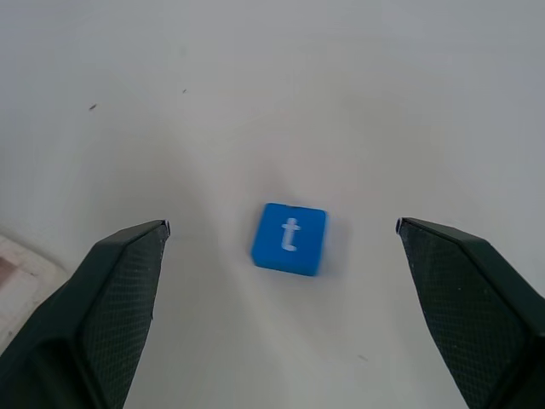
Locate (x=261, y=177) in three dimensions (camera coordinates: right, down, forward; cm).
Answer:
(-0.4, -1.6, 20.1)

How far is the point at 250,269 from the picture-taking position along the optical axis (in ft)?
0.564

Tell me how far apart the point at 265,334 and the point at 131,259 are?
0.095 m

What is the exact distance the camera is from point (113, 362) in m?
0.066

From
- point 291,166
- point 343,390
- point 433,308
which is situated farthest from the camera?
point 291,166

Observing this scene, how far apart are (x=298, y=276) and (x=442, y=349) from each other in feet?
0.298

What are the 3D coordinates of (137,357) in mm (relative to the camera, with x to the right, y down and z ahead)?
(-31, 36, 79)

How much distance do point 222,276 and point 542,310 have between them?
0.134 m

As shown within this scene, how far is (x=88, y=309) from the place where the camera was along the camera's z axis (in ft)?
0.191

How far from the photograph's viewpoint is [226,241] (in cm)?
18.2

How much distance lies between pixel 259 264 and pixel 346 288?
0.145 feet

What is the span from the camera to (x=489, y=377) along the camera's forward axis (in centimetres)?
6.4

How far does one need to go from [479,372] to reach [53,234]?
0.215 m

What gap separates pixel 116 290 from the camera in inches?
2.62

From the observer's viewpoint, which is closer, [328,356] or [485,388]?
[485,388]

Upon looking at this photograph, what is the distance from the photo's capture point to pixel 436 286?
0.082 metres

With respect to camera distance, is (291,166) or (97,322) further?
(291,166)

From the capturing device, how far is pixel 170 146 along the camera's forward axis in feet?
0.747

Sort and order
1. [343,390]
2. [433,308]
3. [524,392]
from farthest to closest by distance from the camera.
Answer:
[343,390] → [433,308] → [524,392]

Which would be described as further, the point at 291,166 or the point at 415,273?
the point at 291,166

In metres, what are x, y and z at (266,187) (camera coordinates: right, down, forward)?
(-0.001, -0.010, 0.197)

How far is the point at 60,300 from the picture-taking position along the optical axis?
0.061 m
